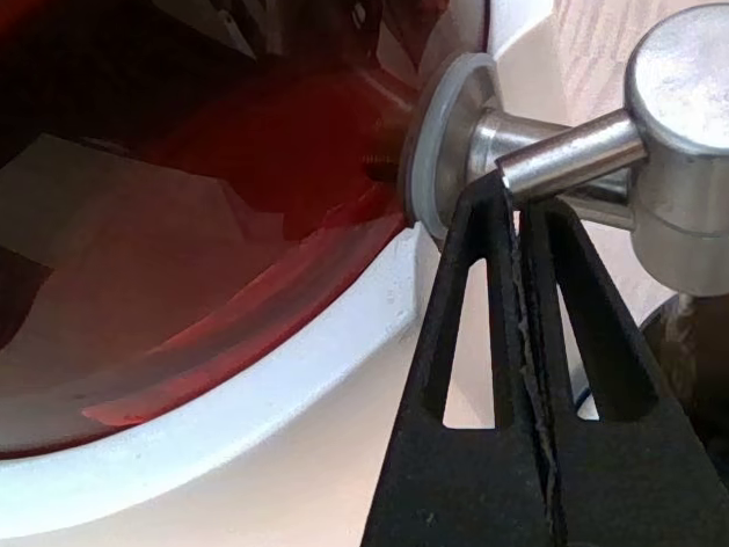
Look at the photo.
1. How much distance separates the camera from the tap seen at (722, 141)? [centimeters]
Maybe 8.8 centimeters.
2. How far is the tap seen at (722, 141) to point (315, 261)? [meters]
About 0.066 meters apart.
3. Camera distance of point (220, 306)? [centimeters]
12.3 centimeters.
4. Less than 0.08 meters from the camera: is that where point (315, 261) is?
nope
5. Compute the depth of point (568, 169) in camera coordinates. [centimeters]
It's roughly 10.4 centimeters from the lens.
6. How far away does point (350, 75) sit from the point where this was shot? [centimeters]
Around 11.2 centimeters.
